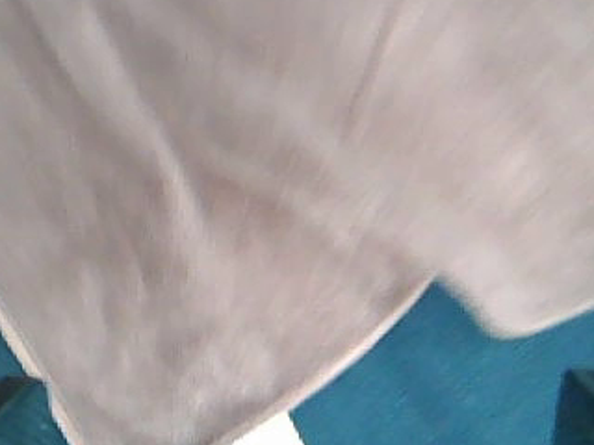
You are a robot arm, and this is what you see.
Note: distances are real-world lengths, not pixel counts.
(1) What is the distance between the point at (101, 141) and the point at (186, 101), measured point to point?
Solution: 0.042 metres
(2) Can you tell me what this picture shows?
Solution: A blurry close-up of a soft, pale greyish-beige cloth with folds, spread over a teal-blue surface, with a bit of something white peeking out at the bottom.
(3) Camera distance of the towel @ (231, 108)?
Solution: 0.416 metres
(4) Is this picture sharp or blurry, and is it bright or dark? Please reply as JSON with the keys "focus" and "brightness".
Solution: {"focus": "blurry", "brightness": "bright"}
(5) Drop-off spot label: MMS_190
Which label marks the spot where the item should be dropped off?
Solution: MMS_190
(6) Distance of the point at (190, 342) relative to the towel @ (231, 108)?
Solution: 0.107 metres
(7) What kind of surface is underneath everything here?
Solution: A plain teal-blue surface
